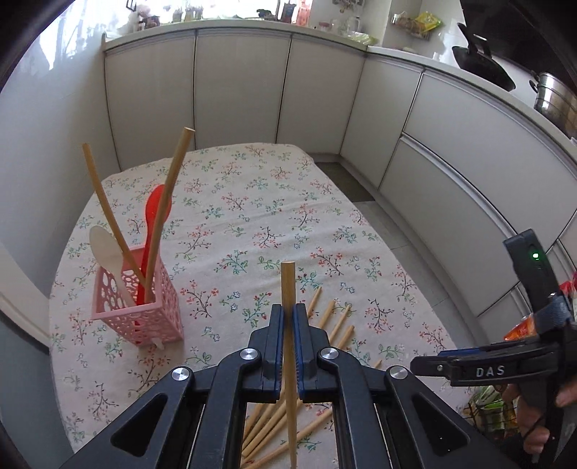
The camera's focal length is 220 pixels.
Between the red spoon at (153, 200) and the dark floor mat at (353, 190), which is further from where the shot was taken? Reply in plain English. The dark floor mat lies farther out.
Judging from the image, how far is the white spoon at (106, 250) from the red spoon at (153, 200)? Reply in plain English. Approximately 7.1 centimetres.
